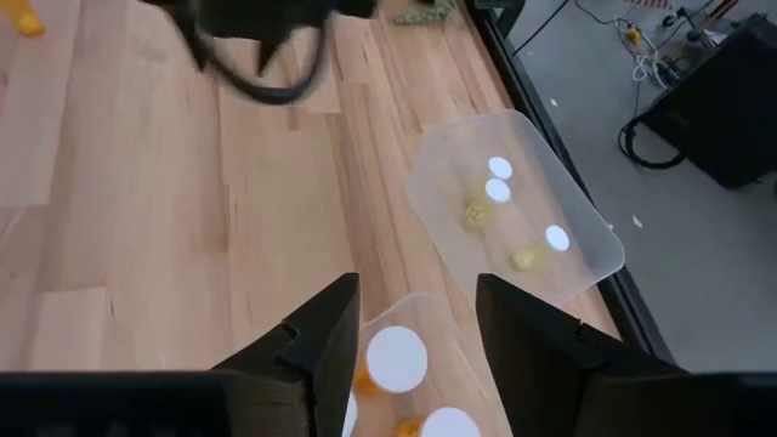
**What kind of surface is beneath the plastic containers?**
They are on a wooden tabletop made of light and darker brown strips.

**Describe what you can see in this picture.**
Two dark gripper fingers reach over a wooden table holding translucent plastic bins with white-capped bottles in them, with a blurry dark object at the top and a black box and cables on the grey floor beyond.

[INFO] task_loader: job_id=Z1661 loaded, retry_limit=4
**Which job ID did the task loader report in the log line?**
The task loader reported job ID Z1661.

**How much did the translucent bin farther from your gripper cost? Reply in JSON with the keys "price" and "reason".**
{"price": null, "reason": "I can't tell what the bin cost from a photo."}

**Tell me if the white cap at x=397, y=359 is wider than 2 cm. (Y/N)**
Y.

